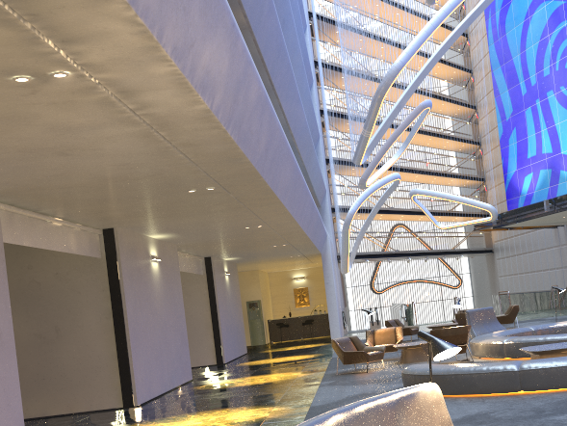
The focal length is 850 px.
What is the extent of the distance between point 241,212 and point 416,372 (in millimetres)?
5632

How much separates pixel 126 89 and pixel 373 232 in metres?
41.1

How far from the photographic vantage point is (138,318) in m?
17.2

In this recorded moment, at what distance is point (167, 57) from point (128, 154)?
357 cm

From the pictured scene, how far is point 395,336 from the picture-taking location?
20.4m

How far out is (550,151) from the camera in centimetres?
3734

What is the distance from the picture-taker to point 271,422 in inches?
454

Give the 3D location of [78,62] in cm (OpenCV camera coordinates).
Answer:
(-146, -107, 642)

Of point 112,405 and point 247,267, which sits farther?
point 247,267

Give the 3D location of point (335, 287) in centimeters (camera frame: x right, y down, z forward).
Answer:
(203, 292, 3331)

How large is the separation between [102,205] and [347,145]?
3431cm

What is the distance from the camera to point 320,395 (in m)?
14.1

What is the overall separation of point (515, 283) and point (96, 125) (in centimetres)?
5024

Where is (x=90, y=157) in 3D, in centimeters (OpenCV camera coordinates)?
(-214, -60, 987)

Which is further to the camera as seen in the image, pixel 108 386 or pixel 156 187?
pixel 108 386

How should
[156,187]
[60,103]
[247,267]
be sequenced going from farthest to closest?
[247,267] → [156,187] → [60,103]

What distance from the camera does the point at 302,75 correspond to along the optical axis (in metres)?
28.8

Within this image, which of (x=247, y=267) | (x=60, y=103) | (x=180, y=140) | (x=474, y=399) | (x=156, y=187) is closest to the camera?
(x=60, y=103)

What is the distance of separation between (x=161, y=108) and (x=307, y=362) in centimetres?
1573

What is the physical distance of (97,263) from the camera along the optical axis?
16.6 m

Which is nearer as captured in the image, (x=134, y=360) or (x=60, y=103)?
(x=60, y=103)

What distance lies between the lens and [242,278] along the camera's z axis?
131 feet

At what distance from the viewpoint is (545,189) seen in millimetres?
37911
